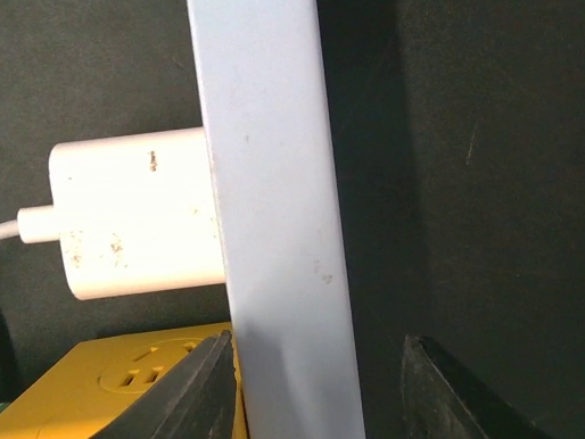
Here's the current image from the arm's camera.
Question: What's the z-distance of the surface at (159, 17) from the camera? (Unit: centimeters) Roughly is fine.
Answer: 13 cm or so.

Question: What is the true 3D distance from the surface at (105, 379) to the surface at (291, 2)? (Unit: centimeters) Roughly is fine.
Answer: roughly 10 cm

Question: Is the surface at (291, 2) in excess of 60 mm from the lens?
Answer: yes

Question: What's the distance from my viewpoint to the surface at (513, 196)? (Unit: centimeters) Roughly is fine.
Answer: Approximately 14 cm.

